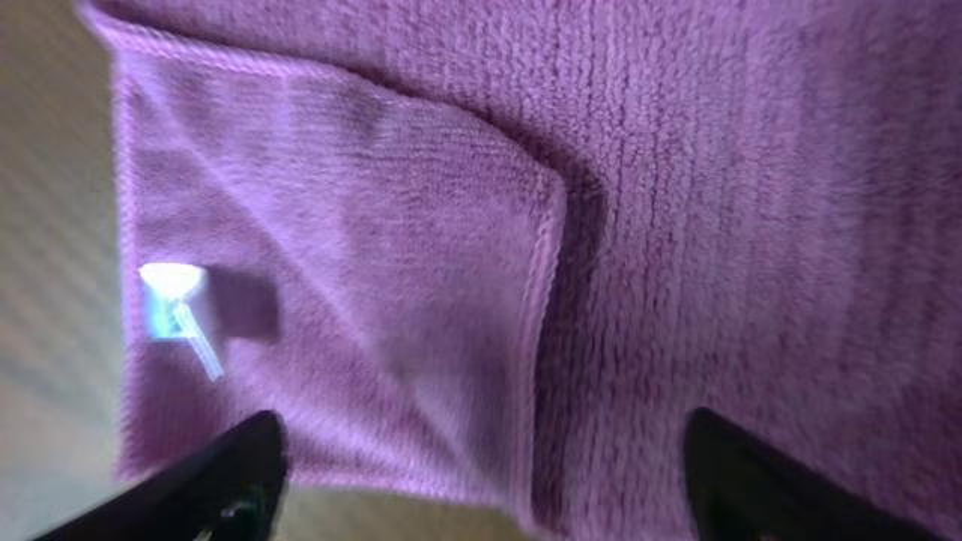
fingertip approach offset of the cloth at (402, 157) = 4.9 centimeters.
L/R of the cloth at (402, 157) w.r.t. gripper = Left.
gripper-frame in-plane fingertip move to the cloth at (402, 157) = 1.8 centimeters left, then 4.6 centimeters up.
